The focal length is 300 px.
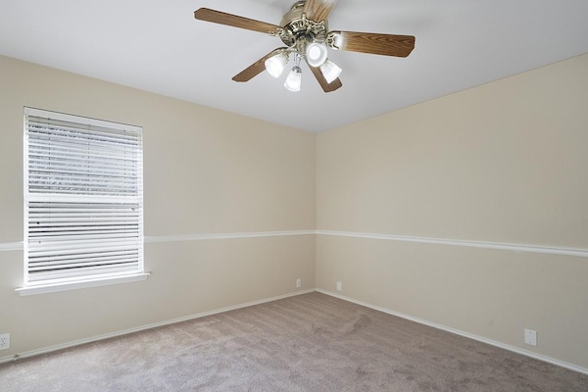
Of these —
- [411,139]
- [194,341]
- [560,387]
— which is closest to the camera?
[560,387]

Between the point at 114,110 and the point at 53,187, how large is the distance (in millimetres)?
937

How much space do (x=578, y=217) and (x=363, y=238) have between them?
7.25ft

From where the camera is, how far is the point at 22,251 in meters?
2.61

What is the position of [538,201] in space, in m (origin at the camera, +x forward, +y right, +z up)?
(2.69, 2.16, -0.05)

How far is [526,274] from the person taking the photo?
107 inches

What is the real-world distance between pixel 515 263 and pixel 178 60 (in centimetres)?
351

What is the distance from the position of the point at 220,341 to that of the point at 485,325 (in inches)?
102

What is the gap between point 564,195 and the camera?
8.37ft

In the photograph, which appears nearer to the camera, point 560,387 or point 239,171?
point 560,387

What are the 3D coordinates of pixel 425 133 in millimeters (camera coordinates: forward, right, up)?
(3520, 1526, 720)

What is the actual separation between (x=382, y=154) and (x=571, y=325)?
2459 millimetres

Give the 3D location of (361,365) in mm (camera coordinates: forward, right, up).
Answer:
(2511, 557, -1402)

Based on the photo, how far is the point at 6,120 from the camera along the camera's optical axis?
8.42 ft

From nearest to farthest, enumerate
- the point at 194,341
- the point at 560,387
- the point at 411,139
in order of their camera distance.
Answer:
the point at 560,387
the point at 194,341
the point at 411,139

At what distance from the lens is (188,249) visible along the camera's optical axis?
140 inches

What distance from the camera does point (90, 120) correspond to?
2.98 meters

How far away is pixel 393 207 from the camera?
3.84 metres

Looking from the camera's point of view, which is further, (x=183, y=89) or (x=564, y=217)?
(x=183, y=89)

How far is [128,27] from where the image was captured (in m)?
2.14

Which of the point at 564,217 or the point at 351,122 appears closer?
the point at 564,217

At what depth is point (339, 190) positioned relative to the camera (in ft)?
14.9

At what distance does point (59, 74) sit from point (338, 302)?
13.3 feet
